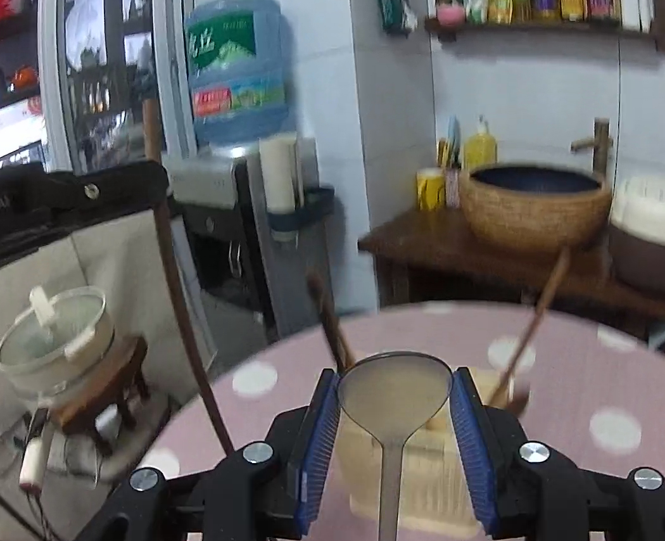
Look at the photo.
How far away does the point at (575, 239) sit from the point where this was shot in centimetres?
Answer:
72 centimetres
What's the distance from my viewpoint to the point at (150, 284) in centimetres?
Answer:
109 centimetres
How far away does the point at (113, 419) sit from the point where this was shot in centimetres?
Answer:
61 centimetres
Which of these is closer to the viewer: the point at (203, 311) or the point at (164, 497)?
Answer:
the point at (164, 497)
How far off is the point at (217, 248) from whoever took this picture in centimetres?
Answer:
111 centimetres
Can you tell how far the point at (137, 245) is from the camera in centimetres?
Answer:
104 centimetres
